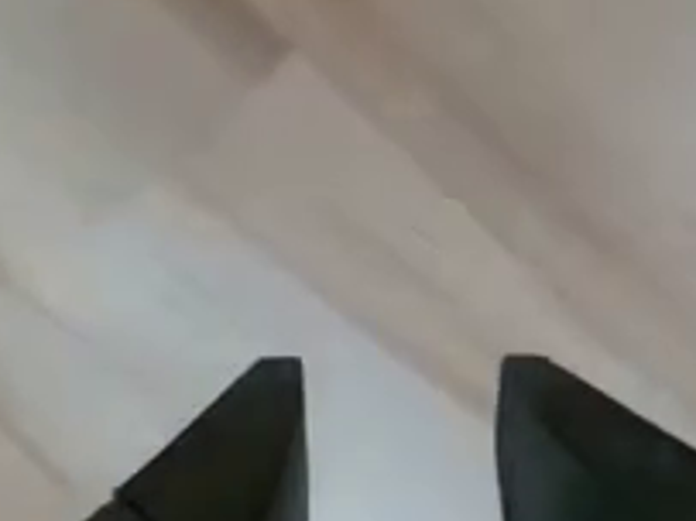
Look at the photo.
Input: What depth does the camera see the spot at pixel column 238, row 275 at? I need it in cm. No need to be exact. Leave out the unit.
Output: 13
Input: How far away from the viewer does the spot at pixel column 409, row 498 sit? I need it in cm. No need to be exact. Leave out the unit.
Output: 15
Input: Give me the depth of the spot at pixel column 454, row 25. I need it in cm. No need to be exact. Leave out the unit.
Output: 11
Input: Give an estimate of the distance between the spot at pixel column 118, row 63 and the spot at pixel column 238, row 275. I need it in cm. No need to be exact. Leave out the unit.
Output: 3
Input: How far is the spot at pixel column 488, row 447 from where the picture was taken? I need it in cm. No need to be exact. Leave out the unit.
Output: 14
Input: Please report the distance between the lens and the spot at pixel column 358, row 238. I need it in cm. No need to be exact. Leave out the unit.
Output: 13
Input: From this vantage point, how far off is the spot at pixel column 118, row 63? I need it in cm. No need to be exact. Leave out the unit.
Output: 11
Input: what depth is the spot at pixel column 560, row 289 at
I need it in cm. No need to be exact. Leave out the unit.
Output: 13
